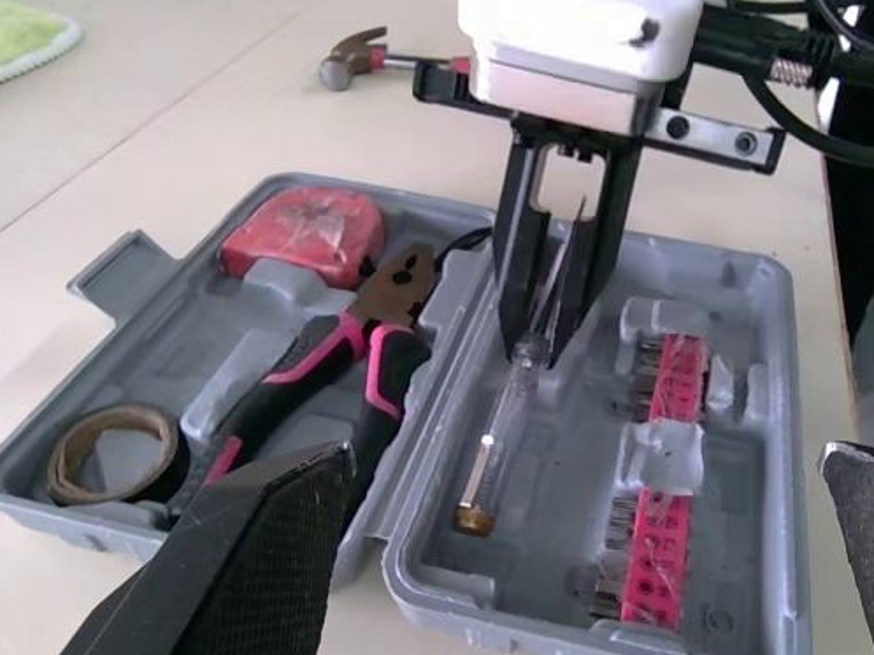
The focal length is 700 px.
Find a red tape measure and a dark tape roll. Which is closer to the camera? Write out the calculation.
Red tape measure: pixel (306, 232), depth ≈ 29.6 cm
Dark tape roll: pixel (111, 452), depth ≈ 22.7 cm
Comparison: 22.7 < 29.6
Closer: dark tape roll
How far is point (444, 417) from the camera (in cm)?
23.2
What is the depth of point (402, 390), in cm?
24.5
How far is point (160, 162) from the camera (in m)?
0.370
